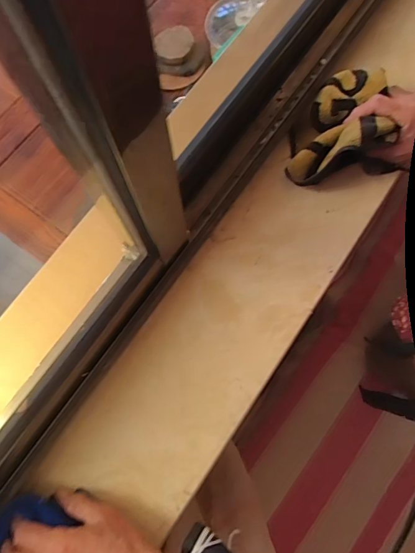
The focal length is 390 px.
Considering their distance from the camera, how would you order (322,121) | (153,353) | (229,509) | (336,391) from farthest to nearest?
(336,391) → (229,509) → (322,121) → (153,353)

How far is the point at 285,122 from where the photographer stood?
49.4cm

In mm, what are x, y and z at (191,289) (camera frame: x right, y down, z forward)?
(-20, 15, 472)

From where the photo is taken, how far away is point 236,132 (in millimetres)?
469

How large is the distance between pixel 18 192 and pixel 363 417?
0.853 m

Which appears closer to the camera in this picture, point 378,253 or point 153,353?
point 153,353

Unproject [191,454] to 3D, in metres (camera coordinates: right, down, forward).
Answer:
(-0.018, 0.193, 0.425)

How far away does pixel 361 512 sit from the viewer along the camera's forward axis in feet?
2.487

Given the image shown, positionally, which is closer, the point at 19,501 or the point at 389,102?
the point at 19,501

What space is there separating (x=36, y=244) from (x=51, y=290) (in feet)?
1.069

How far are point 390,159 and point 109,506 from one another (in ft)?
1.651

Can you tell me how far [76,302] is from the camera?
49.7cm

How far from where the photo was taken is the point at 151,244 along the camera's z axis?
1.163 feet

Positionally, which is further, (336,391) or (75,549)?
(336,391)

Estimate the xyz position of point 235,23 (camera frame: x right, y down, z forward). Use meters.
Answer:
(0.055, -0.505, 0.783)

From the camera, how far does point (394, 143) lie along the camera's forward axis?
18.35 inches

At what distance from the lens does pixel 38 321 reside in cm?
48.1

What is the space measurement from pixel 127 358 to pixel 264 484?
1.712 ft

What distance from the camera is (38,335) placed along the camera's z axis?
1.570 feet

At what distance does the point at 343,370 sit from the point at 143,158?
2.150ft

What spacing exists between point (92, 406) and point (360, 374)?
2.055 feet

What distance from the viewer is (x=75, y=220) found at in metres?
0.757

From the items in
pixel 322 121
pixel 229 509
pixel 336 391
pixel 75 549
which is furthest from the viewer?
pixel 336 391
